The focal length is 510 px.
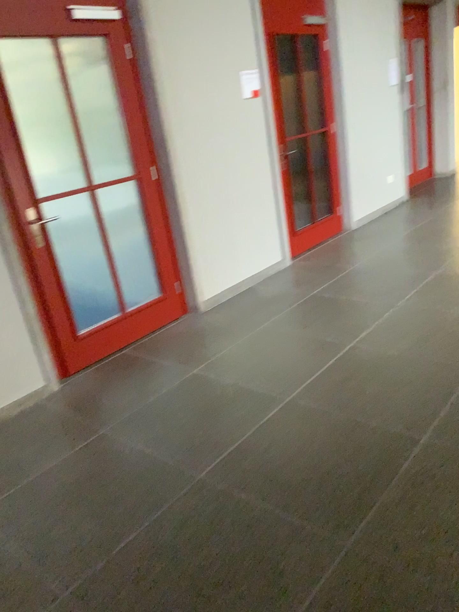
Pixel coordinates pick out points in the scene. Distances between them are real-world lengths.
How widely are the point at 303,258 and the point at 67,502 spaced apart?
334 centimetres

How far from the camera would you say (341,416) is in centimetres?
243

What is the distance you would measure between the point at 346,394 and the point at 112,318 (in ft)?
5.58

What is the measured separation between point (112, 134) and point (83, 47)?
0.60m

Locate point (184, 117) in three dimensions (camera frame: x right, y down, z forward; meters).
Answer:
(-0.33, -1.34, 3.72)

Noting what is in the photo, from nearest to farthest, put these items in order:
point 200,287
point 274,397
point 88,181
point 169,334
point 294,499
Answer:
point 294,499 → point 274,397 → point 88,181 → point 169,334 → point 200,287

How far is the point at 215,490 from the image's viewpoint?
81.7 inches

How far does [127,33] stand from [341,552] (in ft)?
10.3

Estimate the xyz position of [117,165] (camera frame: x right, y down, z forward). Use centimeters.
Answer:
(-81, -98, 369)

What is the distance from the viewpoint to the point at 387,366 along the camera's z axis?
279 cm

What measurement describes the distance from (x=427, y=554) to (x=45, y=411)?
2.11 m

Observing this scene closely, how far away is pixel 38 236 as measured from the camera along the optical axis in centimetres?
298

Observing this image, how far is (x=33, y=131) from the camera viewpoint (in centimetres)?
292

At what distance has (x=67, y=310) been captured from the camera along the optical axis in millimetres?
3188

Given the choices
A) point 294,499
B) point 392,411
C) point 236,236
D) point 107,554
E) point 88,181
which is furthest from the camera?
point 236,236

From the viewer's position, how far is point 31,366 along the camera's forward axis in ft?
9.82

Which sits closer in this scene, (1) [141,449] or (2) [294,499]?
(2) [294,499]

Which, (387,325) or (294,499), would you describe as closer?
(294,499)

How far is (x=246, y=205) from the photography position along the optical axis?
14.4ft

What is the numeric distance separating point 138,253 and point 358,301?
1644 millimetres

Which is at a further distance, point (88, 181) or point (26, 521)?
point (88, 181)

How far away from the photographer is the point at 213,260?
4.13 metres

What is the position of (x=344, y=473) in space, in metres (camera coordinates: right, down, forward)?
(0.47, 0.70, 2.05)
